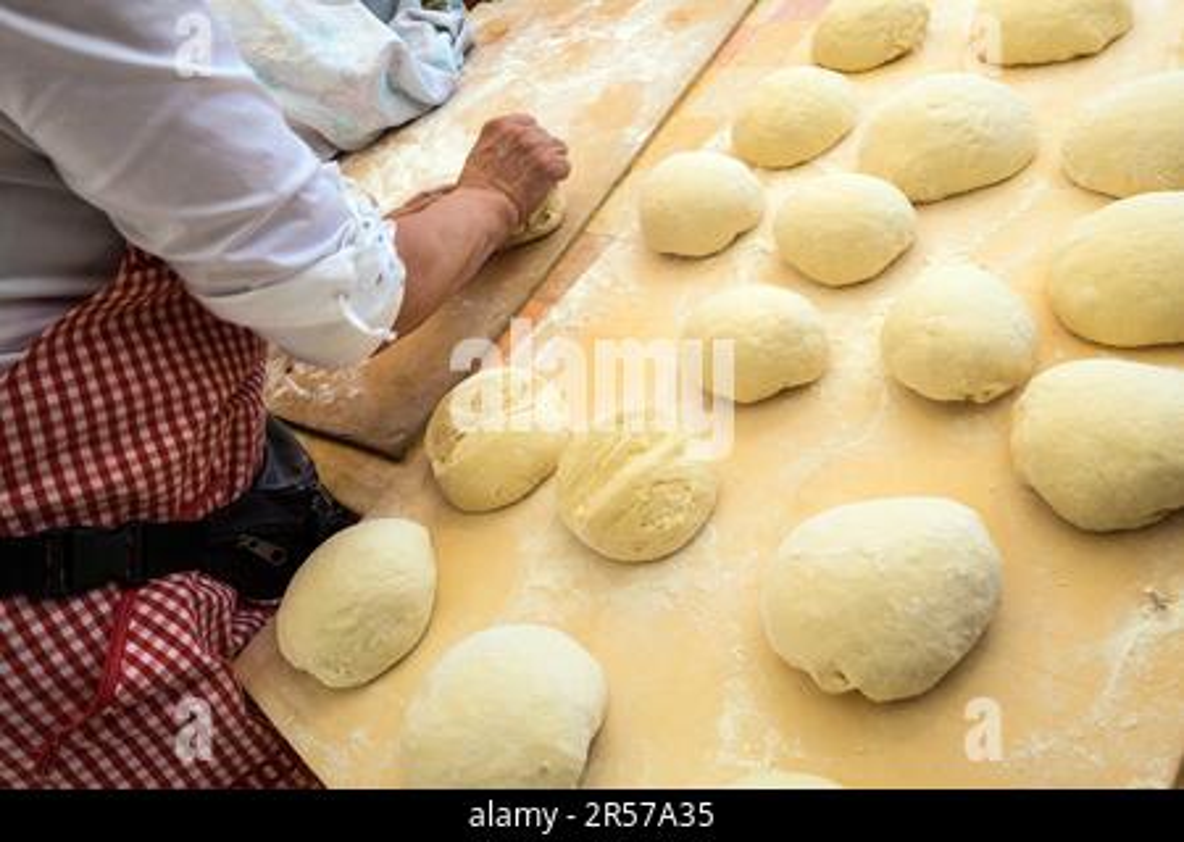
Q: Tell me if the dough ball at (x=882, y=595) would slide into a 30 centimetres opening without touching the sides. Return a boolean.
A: True
